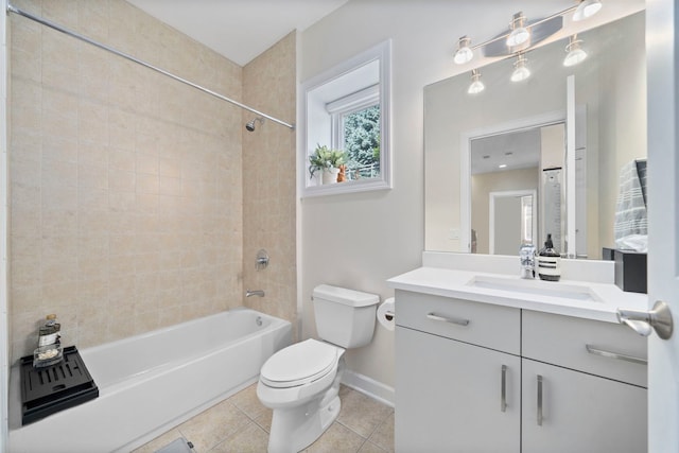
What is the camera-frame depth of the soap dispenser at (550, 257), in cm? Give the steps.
Edge pixels: (547, 233), (549, 281)
True size parallel to the image plane ~ 19.7 cm
Size in pixels = sqrt((549 - 547)**2 + (281 - 233)**2) = 48 px
Focal length ~ 270 px
Distance from the camera = focal length * true size / size in pixels = 270 * 19.7 / 48 = 110.8 cm
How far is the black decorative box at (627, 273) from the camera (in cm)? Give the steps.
Edge pixels: (625, 250), (625, 291)
True size parallel to the image plane ~ 14.2 cm
Size in pixels = 291 - 250 = 41 px
Distance from the camera = focal length * true size / size in pixels = 270 * 14.2 / 41 = 93.5 cm
